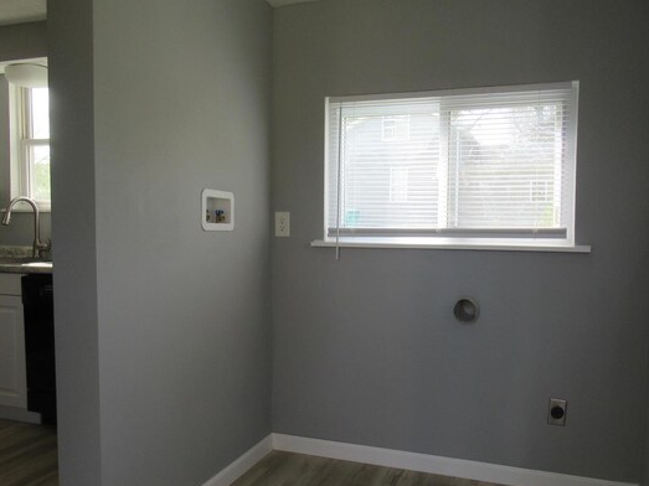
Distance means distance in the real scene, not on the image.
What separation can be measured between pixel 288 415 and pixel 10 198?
8.48ft

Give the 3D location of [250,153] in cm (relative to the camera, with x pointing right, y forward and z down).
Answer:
(-37, 267, -44)

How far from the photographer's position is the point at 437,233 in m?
2.65

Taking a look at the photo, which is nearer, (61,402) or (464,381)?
(61,402)

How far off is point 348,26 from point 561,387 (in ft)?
6.62

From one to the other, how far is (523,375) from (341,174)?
1325 mm

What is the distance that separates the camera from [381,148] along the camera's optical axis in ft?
9.00

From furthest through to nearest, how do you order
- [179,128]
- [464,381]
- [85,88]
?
[464,381]
[179,128]
[85,88]

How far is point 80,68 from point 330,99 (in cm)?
135

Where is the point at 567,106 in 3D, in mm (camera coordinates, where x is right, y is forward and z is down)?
(1098, 2423, -618)

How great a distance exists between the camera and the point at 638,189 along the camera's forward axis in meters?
2.28

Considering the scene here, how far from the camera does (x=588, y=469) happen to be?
237 cm

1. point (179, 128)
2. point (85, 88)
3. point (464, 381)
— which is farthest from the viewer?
point (464, 381)

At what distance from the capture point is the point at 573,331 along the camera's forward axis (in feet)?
7.83

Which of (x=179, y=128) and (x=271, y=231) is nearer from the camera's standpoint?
(x=179, y=128)

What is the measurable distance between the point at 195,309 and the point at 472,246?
1.29 meters

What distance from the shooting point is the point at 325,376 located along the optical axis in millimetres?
2799

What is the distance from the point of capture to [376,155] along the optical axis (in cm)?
275

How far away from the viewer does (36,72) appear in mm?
3252

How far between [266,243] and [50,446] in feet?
5.19

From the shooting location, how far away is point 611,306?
91.8 inches

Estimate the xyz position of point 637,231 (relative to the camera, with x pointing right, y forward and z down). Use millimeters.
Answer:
(1340, 2279, -50)

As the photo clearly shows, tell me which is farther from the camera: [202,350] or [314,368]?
[314,368]
